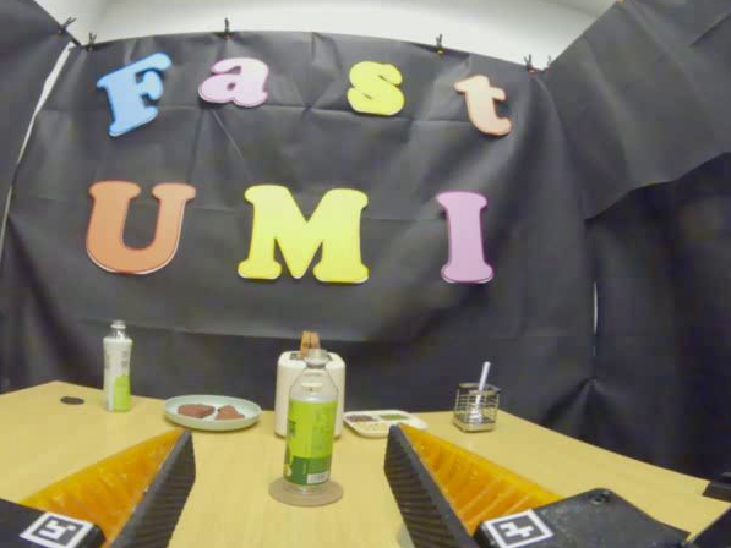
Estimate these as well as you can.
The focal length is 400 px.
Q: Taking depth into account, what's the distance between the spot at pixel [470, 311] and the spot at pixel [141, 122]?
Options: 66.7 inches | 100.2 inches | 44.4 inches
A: 44.4 inches
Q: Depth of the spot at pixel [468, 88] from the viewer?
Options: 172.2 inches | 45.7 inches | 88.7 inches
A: 45.7 inches
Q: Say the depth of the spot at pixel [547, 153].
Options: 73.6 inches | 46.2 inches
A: 46.2 inches
